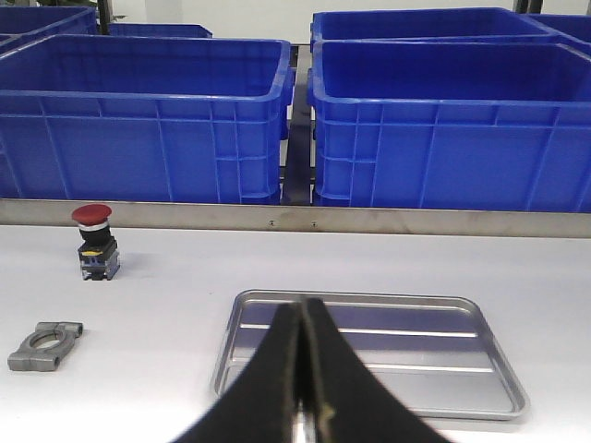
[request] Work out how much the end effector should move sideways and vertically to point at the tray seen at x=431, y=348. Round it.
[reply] Right: 5 inches and down: 7 inches.
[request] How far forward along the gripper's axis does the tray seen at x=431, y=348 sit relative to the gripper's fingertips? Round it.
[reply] 9 inches.
